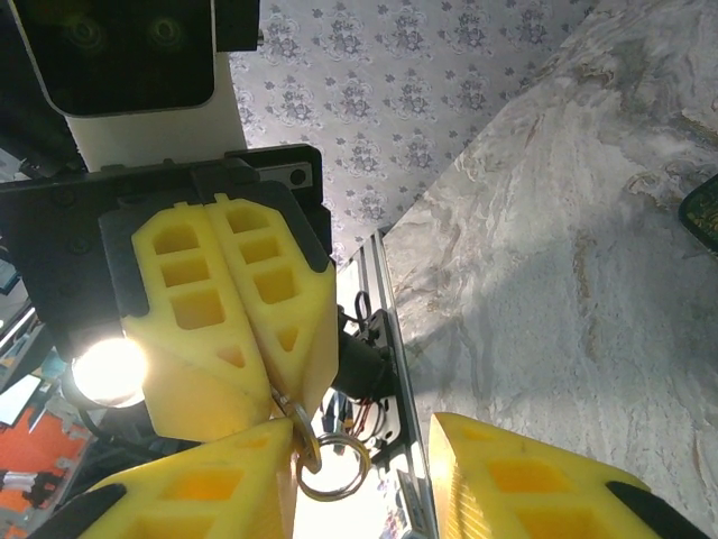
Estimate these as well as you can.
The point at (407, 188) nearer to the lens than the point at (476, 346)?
no
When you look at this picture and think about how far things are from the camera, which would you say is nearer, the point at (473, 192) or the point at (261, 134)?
the point at (473, 192)
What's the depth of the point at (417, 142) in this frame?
approximately 0.674m
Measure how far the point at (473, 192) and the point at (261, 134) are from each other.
approximately 0.328m
